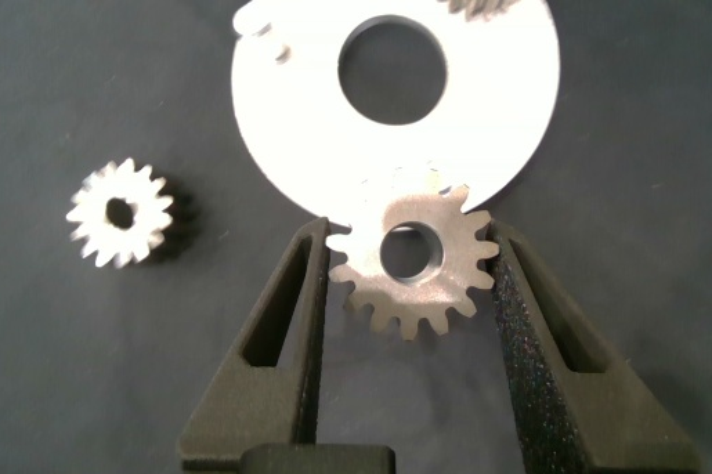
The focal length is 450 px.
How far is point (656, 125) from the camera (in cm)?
19.1
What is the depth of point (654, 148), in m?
0.191
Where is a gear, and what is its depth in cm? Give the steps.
Position in the image: (118, 213)
Edges: (83, 247), (159, 179)
Size in the image = sqrt((159 - 83)**2 + (247 - 179)**2) = 102 px
Actual size ~ 4.2 cm
Distance = focal length * actual size / size in the image = 450 * 4.2 / 102 = 18.5 cm
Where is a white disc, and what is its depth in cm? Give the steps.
Position in the image: (318, 145)
Edges: (235, 111), (552, 111)
Size in the image = 552 - 235 = 317 px
Actual size ~ 13.5 cm
Distance = focal length * actual size / size in the image = 450 * 13.5 / 317 = 19.2 cm
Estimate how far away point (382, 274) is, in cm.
10.6
